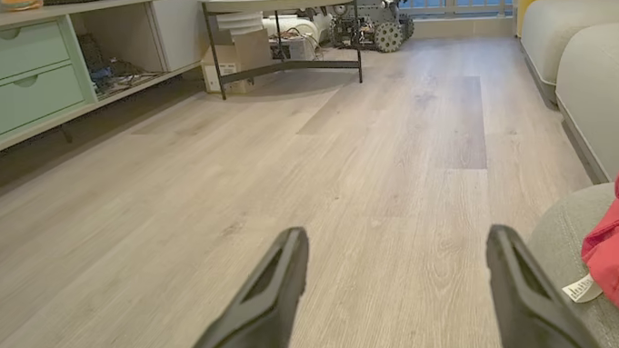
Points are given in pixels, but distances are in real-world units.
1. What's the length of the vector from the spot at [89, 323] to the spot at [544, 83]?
Roughly 67.4 in in a straight line.
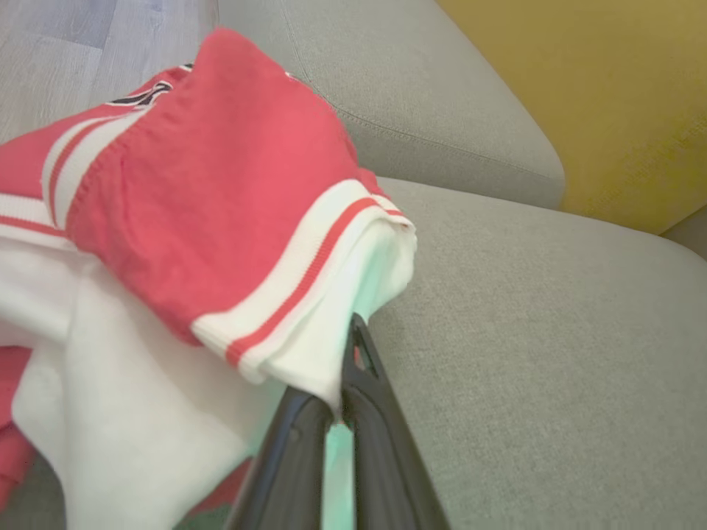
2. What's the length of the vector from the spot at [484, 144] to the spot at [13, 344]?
Roughly 24.6 in in a straight line.
